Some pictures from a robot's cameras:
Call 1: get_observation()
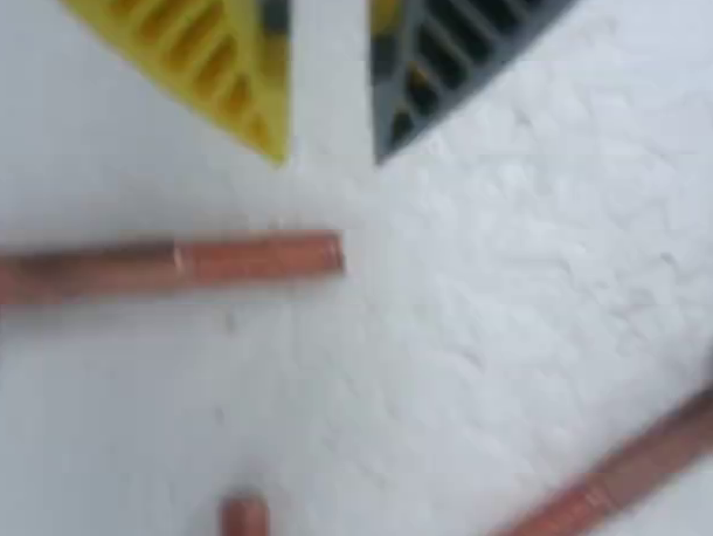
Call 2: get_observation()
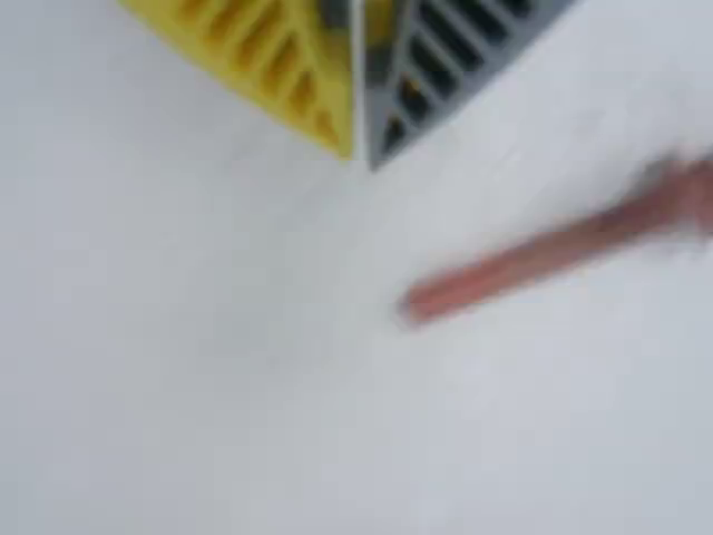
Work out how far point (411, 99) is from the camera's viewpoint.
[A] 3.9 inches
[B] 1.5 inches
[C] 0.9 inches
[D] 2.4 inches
[A] 3.9 inches
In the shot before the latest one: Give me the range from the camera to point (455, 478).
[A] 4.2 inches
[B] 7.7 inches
[B] 7.7 inches
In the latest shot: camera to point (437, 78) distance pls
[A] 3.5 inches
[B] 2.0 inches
[A] 3.5 inches
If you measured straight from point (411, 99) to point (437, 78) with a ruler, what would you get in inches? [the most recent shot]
0.4 inches
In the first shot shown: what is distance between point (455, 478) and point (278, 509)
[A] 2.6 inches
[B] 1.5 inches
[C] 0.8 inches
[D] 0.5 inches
[A] 2.6 inches
